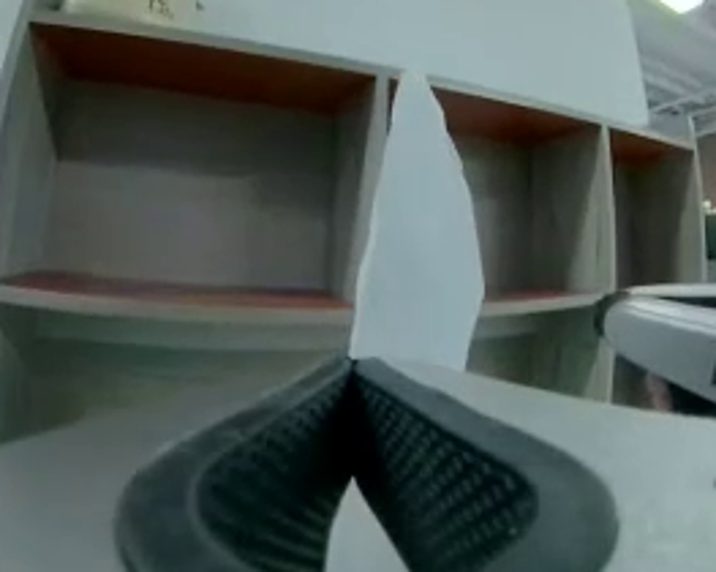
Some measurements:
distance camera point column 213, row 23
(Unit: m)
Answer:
0.382 metres, roughly.
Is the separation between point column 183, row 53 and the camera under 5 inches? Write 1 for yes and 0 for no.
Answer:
0
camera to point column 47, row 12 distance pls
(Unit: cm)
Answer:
Roughly 22.3 centimetres.
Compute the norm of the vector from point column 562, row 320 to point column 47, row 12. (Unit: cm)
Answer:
Somewhere around 65.4 centimetres.
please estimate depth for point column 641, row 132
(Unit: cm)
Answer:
47.7 centimetres from the camera.
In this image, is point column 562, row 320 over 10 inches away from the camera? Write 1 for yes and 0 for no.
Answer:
1
